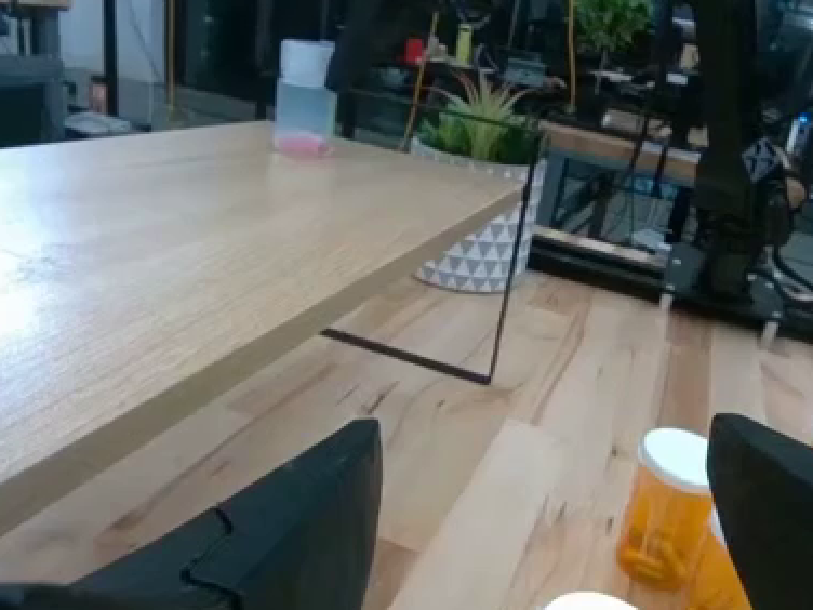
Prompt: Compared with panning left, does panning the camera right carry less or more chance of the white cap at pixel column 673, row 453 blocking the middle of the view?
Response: More.

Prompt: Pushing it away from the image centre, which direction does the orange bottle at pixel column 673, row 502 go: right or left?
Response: Right.

